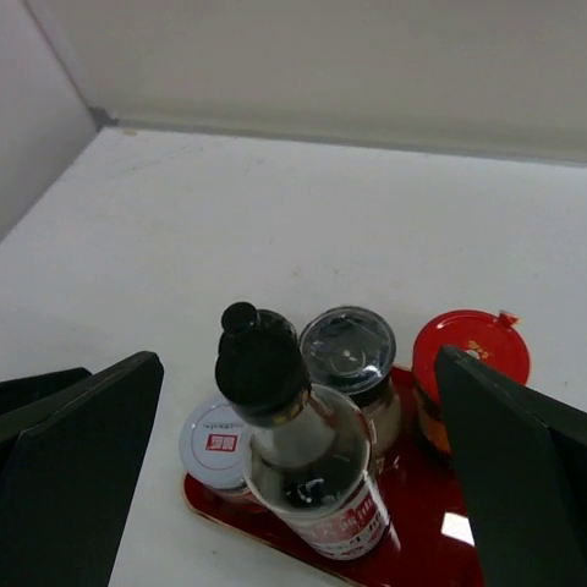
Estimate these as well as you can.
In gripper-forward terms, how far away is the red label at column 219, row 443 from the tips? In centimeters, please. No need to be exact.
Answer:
5
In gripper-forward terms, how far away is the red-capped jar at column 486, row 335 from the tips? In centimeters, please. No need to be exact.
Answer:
8
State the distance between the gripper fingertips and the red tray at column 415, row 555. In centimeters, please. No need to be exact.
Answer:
26
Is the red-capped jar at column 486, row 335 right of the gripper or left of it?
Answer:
right
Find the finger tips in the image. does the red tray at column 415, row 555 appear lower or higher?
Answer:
lower
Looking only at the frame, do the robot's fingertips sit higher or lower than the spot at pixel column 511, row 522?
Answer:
higher
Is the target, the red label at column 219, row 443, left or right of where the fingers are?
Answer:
left
